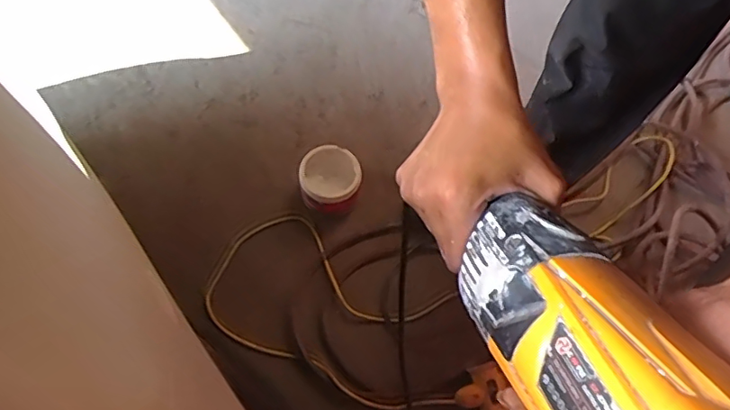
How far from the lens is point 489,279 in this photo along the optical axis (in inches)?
11.29

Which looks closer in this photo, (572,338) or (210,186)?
(572,338)

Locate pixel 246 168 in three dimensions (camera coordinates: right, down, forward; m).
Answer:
(-0.223, -0.070, 1.031)

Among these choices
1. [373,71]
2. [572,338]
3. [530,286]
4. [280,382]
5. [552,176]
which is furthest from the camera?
[373,71]

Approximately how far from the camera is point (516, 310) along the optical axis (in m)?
0.264

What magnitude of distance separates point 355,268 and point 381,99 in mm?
360

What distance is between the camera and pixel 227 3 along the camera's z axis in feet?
3.859

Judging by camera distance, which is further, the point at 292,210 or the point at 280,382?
the point at 292,210

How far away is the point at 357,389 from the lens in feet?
2.778

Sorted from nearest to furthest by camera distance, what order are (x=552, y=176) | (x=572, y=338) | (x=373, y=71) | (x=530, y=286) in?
(x=572, y=338)
(x=530, y=286)
(x=552, y=176)
(x=373, y=71)

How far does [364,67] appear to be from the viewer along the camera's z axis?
1.130 metres

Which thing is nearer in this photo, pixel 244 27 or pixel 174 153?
pixel 174 153

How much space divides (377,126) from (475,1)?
0.741 m

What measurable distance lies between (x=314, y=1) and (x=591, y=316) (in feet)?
3.629

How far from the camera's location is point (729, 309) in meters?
0.253

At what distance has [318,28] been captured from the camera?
1.173 metres

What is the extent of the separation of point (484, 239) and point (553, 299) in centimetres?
6.2

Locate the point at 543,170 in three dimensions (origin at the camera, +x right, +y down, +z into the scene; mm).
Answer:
(111, -21, 336)

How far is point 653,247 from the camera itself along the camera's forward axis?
3.009 feet

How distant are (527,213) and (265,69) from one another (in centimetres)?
90.8

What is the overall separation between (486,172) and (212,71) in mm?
899

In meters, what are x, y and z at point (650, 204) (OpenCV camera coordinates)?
(0.513, -0.002, 0.966)

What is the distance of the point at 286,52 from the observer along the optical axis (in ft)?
3.731
